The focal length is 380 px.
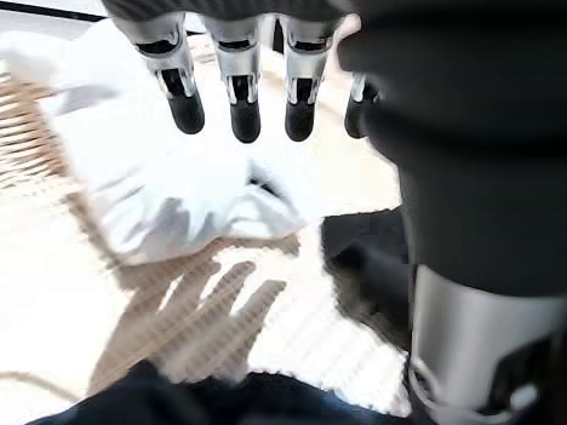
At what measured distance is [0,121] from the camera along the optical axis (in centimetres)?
23.2

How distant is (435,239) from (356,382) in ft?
0.534

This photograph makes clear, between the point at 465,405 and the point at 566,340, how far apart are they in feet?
0.282

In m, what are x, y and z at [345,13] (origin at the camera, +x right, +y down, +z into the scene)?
(0.013, -0.042, 0.085)

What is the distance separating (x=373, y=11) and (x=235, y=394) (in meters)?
0.121

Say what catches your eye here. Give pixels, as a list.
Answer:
- white cloth (170, 191)

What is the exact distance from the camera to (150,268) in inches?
8.84

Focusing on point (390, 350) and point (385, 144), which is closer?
point (385, 144)

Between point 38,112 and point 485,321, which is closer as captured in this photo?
point 485,321

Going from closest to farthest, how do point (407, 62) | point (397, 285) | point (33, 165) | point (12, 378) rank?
point (407, 62)
point (12, 378)
point (397, 285)
point (33, 165)

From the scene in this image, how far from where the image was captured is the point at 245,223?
0.231 meters

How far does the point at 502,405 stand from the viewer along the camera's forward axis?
0.077 metres

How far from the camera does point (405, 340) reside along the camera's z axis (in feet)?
0.750

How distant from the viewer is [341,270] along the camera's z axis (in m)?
0.257

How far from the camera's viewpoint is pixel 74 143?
0.194 metres

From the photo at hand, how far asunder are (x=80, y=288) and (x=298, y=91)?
16.0 centimetres

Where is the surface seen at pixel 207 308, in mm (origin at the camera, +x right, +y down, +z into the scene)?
(-44, 56, 214)

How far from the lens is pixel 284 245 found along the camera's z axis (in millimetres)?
265
